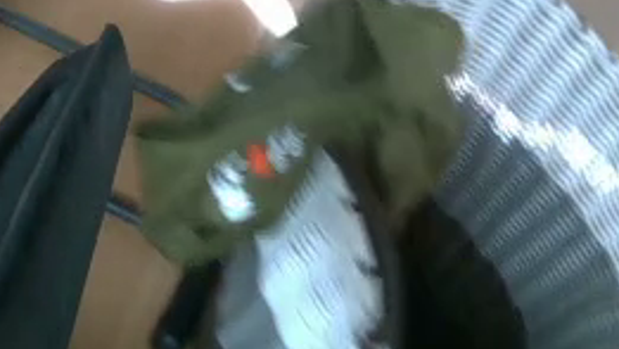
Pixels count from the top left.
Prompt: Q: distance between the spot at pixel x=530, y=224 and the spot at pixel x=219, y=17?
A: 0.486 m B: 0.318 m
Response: A

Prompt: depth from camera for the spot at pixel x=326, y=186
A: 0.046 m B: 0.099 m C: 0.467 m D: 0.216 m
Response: C

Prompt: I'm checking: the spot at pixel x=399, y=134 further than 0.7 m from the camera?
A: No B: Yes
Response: A

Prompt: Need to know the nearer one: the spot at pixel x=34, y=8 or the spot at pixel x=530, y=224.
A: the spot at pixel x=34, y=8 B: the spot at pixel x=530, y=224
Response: B

